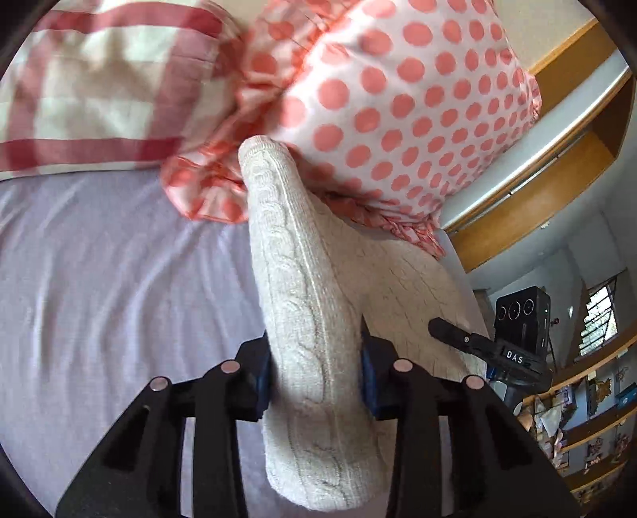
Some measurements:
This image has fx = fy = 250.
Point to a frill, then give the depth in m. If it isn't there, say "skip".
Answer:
<265, 79>, 0.164m
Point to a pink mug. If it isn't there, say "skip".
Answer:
skip
